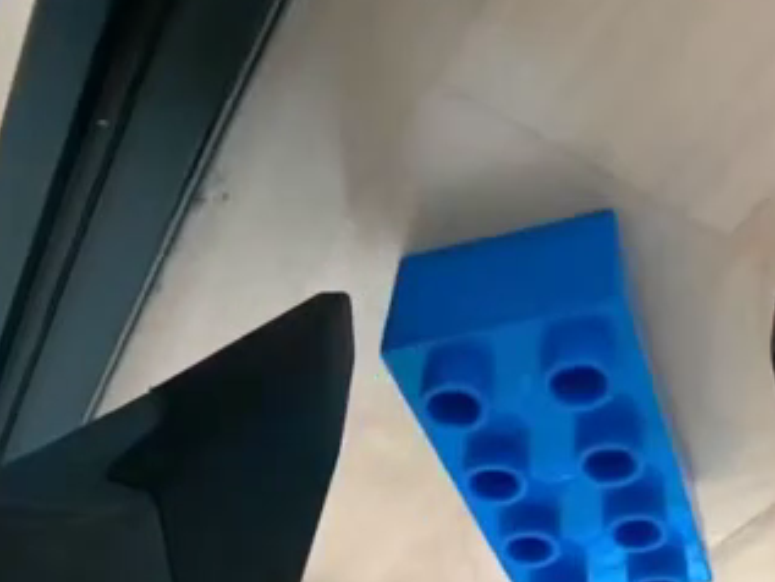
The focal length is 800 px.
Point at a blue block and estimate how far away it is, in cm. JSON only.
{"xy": [546, 421], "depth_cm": 10.5}
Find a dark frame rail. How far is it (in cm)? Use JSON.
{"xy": [130, 116], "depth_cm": 8.6}
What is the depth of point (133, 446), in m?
0.064
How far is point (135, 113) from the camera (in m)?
0.086
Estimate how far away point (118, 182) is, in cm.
9.0
